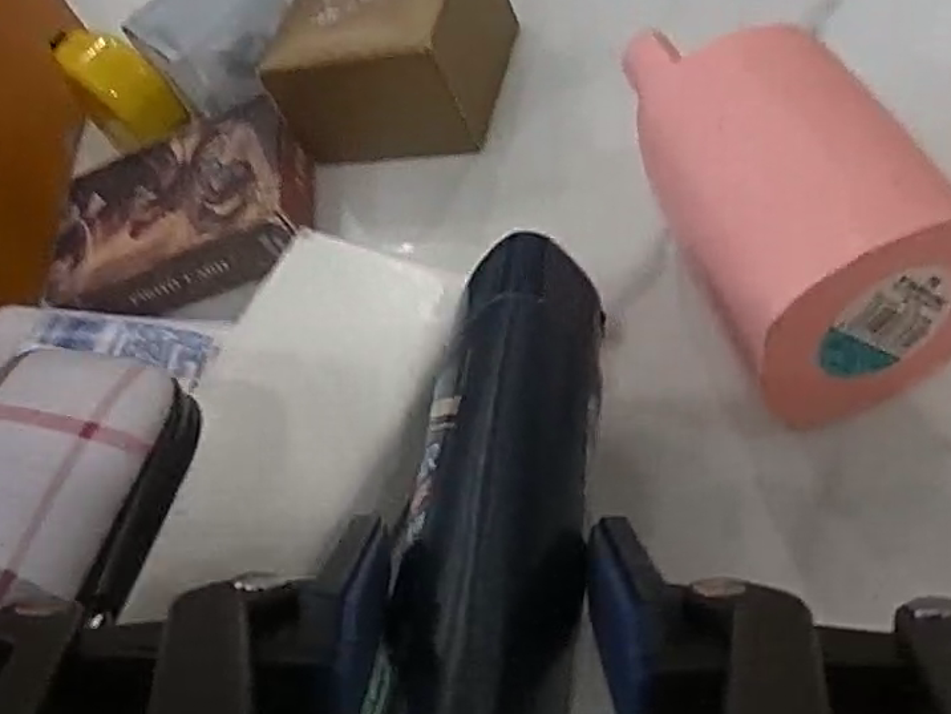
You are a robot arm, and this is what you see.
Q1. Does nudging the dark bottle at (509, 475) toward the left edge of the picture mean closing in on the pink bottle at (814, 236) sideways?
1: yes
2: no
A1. 2

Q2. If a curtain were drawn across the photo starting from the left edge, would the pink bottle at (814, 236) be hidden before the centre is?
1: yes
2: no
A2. 2

